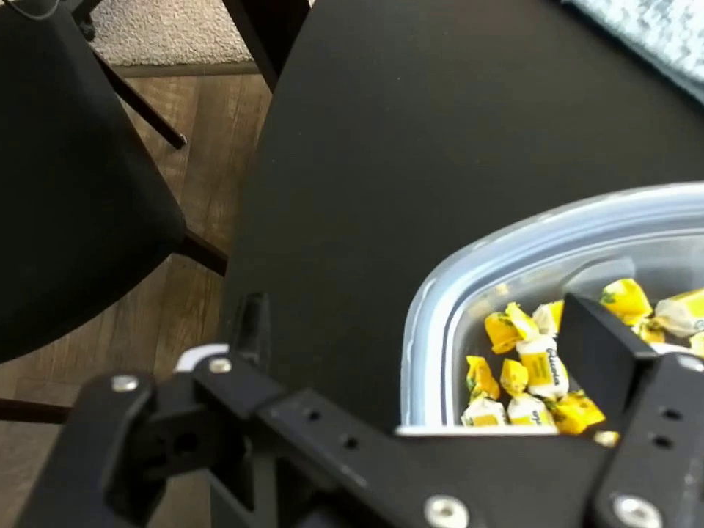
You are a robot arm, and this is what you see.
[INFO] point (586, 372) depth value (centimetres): 14.8
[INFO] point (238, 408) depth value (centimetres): 9.8
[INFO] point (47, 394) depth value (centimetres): 106.6
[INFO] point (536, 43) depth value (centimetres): 26.9
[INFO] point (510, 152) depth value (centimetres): 25.8
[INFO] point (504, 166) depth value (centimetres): 25.7
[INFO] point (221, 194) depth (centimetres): 116.9
